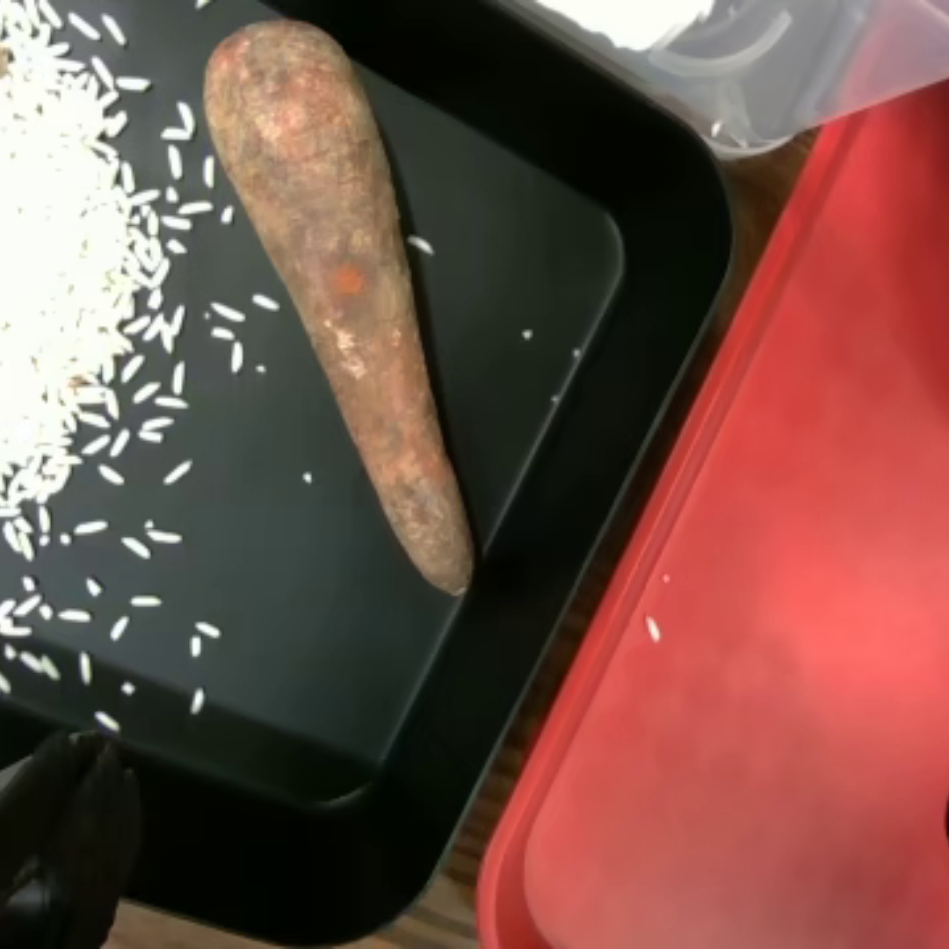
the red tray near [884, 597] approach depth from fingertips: 0.133 metres
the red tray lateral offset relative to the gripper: right: 0.099 metres
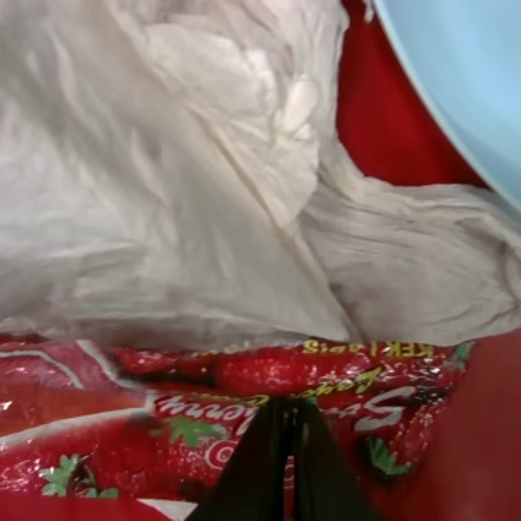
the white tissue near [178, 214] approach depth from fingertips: 0.018 metres
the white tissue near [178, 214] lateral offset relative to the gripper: left: 0.022 metres
